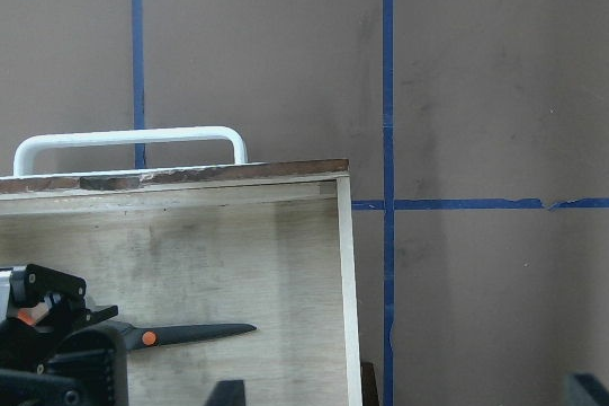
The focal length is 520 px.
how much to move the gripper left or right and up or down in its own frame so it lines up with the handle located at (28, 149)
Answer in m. left 0.252 m; up 0.069 m
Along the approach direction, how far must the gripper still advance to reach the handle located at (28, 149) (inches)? around 8.5 in
